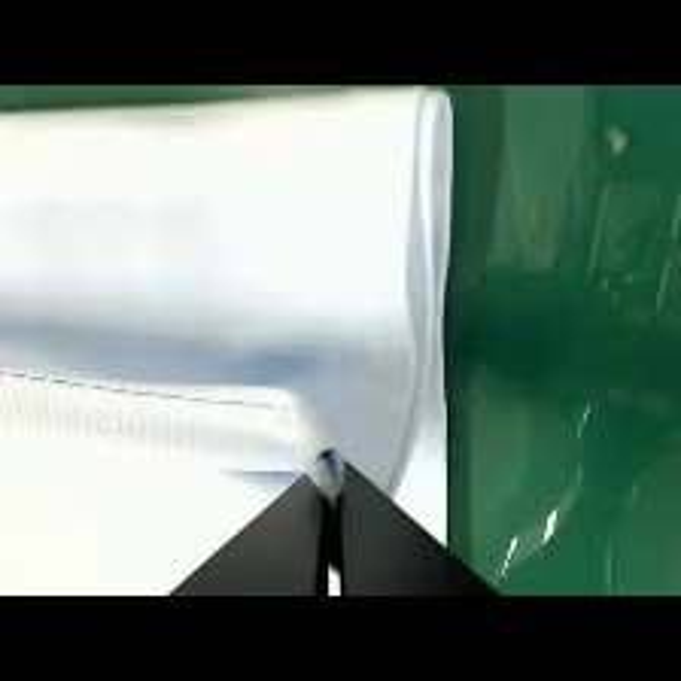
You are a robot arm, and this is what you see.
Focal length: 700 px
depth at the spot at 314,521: 13.3 centimetres
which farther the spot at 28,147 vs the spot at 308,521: the spot at 28,147
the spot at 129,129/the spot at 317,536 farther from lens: the spot at 129,129
